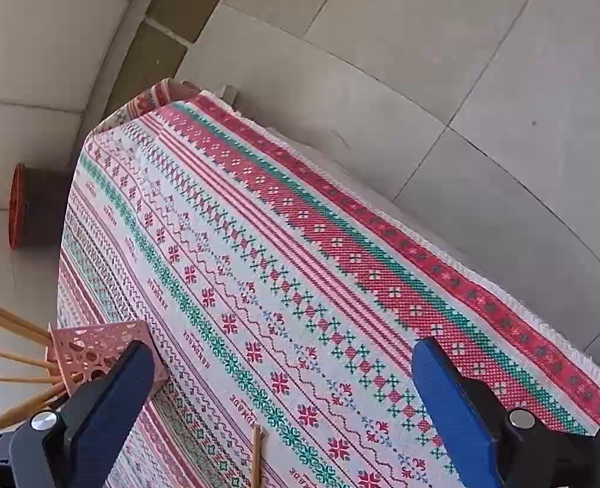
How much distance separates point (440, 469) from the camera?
15.5 cm

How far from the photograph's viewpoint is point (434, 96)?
1.361ft

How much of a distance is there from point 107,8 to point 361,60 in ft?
2.774

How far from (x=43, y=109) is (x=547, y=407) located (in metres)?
1.282

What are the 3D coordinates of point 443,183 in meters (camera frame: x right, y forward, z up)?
(0.173, 0.415, 0.072)

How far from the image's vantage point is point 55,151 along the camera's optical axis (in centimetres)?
100.6

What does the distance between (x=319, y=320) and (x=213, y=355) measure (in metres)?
0.109

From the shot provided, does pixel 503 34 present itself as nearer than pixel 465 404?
No

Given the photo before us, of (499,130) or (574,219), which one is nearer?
(574,219)

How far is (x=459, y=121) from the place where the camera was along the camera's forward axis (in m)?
0.398

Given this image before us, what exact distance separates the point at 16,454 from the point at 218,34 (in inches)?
32.13

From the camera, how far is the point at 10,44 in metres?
0.666

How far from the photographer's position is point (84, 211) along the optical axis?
1.439ft

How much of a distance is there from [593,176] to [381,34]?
34.0 cm

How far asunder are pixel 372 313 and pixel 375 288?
0.013m

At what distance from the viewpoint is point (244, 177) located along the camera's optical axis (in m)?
0.251

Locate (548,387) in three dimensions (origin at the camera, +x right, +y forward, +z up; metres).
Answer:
(0.118, 0.135, -0.067)

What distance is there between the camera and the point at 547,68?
31.9 cm

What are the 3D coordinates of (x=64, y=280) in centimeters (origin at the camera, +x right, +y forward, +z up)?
(-38.0, 50.4, -5.8)

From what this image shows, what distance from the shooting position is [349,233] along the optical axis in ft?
0.690

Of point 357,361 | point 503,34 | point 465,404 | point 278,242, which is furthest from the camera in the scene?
point 503,34

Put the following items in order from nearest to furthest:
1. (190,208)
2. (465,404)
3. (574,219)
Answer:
(465,404) < (190,208) < (574,219)

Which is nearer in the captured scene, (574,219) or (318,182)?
(318,182)
